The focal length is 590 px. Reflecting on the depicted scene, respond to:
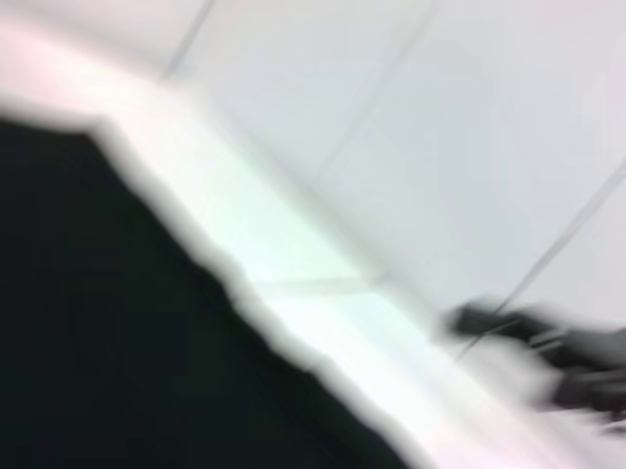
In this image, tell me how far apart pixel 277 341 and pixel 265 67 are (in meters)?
0.698

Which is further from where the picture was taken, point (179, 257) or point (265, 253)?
point (265, 253)

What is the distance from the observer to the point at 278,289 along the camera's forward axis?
62.8 centimetres

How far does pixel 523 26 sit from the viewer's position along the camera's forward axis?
2.918 feet

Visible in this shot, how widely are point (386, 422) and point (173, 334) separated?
21.6 cm

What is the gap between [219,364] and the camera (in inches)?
18.02

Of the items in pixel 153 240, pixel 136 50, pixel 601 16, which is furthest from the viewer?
pixel 136 50

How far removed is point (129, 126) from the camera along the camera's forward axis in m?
0.736

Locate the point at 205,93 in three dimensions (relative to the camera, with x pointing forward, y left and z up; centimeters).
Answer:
(107.1, 18.0, 26.0)

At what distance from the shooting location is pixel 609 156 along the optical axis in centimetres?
83.5

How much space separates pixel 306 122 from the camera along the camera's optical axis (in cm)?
106.6

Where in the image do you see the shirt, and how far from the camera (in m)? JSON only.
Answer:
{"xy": [109, 323], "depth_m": 0.422}

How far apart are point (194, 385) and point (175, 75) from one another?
744 mm

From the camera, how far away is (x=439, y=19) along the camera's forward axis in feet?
3.115

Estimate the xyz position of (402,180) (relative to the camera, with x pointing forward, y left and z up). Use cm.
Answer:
(98.1, -15.8, 9.6)

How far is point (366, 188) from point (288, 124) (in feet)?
0.643

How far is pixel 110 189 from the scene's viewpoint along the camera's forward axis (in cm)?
57.4

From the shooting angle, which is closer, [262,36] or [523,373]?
[523,373]
